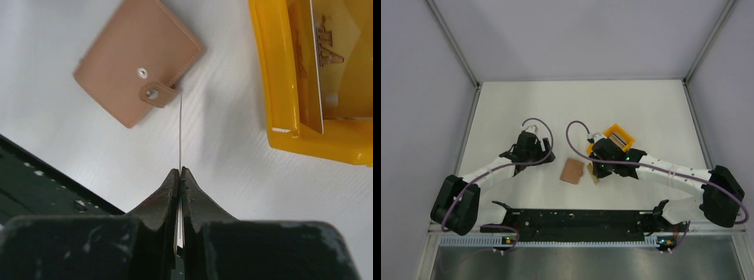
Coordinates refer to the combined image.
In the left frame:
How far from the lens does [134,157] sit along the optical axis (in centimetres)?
24.3

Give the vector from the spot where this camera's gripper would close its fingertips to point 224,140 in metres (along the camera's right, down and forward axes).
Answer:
(0.039, -0.021, 0.067)

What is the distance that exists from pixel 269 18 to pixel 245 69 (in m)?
0.050

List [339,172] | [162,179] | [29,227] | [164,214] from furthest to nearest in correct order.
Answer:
[162,179] → [339,172] → [164,214] → [29,227]

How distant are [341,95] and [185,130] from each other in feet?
0.422

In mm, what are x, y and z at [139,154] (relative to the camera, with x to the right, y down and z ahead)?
(-50, 13, 241)

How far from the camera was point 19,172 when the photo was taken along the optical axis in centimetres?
28.6

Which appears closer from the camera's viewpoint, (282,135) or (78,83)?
(282,135)

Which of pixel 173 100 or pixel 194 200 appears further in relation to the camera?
pixel 173 100

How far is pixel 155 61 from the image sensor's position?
0.644ft

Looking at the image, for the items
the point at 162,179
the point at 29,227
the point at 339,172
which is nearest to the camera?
the point at 29,227

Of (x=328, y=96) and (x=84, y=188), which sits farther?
(x=84, y=188)

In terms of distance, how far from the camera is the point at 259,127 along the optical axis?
8.10 inches

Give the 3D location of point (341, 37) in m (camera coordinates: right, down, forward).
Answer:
(0.101, -0.068, 0.147)

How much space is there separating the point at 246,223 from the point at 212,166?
0.635 ft

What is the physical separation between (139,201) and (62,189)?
3.97 inches

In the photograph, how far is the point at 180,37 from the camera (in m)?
0.187

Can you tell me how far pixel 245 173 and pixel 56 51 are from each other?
22.5cm

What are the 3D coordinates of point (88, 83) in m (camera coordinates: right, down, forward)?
(-0.091, -0.054, 0.212)

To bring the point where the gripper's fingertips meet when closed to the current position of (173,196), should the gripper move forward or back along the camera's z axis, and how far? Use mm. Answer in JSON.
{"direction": "back", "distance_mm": 53}

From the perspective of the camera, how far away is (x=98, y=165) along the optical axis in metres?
0.257

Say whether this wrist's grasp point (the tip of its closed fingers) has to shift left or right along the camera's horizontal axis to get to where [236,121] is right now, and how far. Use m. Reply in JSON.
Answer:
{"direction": "right", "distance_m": 0.049}

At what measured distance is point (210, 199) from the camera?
0.094m

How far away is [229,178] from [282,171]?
0.050m

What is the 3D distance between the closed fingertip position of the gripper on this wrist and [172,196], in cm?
5.4

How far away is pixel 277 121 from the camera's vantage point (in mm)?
169

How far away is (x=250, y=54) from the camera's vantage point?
0.191 meters
